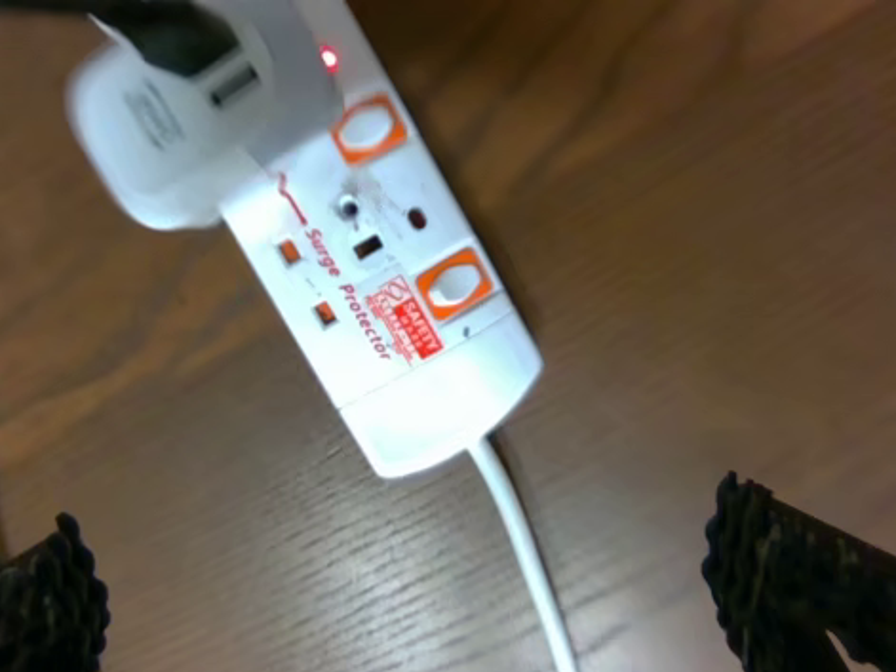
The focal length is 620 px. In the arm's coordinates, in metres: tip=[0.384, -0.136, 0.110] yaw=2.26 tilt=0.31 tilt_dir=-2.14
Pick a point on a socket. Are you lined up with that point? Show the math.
Socket: at (389, 303)
Where the gripper would land: (416, 406)
Gap right in the picture ≈ -0.009 m
Gap up in the picture ≈ 0.033 m
Picture right, in the arm's axes = (cos(yaw), sin(yaw)) = (cos(2.26), sin(2.26)) = (-0.636, 0.772)
Picture up, in the arm's axes = (-sin(yaw), cos(yaw)) = (-0.772, -0.636)
Move = gap right × picture right + gap up × picture up = -0.009 × (-0.636, 0.772) + 0.033 × (-0.772, -0.636) = (-0.020, -0.028) m
Target = tip + move = (0.384, -0.136) + (-0.020, -0.028) = (0.364, -0.164) m
Distance to move = √((-0.020)² + (-0.028)²) = 0.034 m
Lined up (within 0.02 m)? 0.034 ≥ 0.02, so no
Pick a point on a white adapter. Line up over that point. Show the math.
White adapter: at (170, 105)
Where the gripper would land: (416, 406)
Gap right in the picture ≈ -0.061 m
Gap up in the picture ≈ 0.085 m
Picture right, in the arm's axes = (cos(yaw), sin(yaw)) = (cos(2.26), sin(2.26)) = (-0.636, 0.772)
Picture up, in the arm's axes = (-sin(yaw), cos(yaw)) = (-0.772, -0.636)
Move = gap right × picture right + gap up × picture up = -0.061 × (-0.636, 0.772) + 0.085 × (-0.772, -0.636) = (-0.027, -0.101) m
Target = tip + move = (0.384, -0.136) + (-0.027, -0.101) = (0.357, -0.237) m
Distance to move = √((-0.027)² + (-0.101)²) = 0.105 m
Lined up to begin with (within 0.02 m)? 0.105 ≥ 0.02, so no
